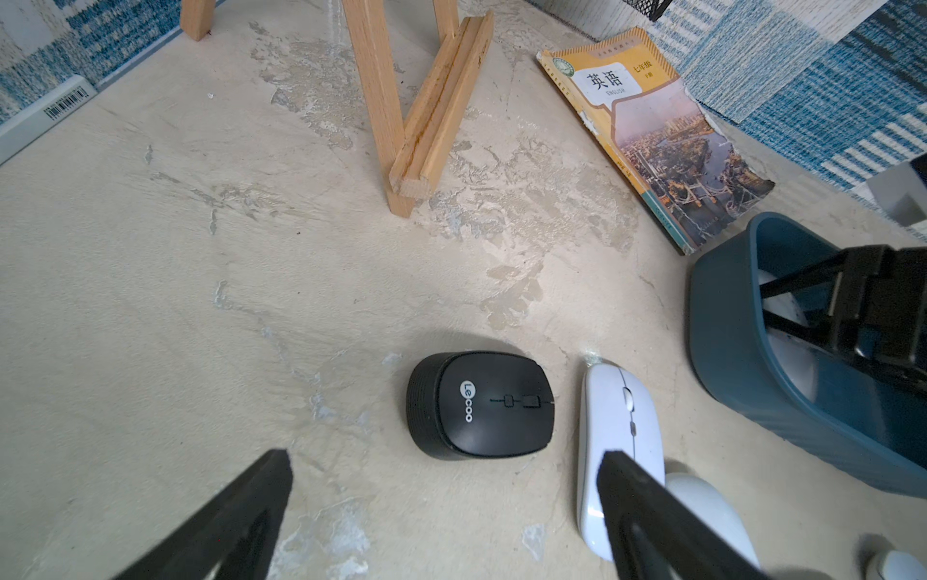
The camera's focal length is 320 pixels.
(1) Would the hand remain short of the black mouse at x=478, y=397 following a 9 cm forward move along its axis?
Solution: no
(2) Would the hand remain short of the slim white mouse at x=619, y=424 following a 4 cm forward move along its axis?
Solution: yes
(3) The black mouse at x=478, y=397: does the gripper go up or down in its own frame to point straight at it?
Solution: down
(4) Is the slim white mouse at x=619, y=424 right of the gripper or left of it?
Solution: right
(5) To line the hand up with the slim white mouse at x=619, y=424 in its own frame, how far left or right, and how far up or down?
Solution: 11.0 cm to the right and 8.3 cm down
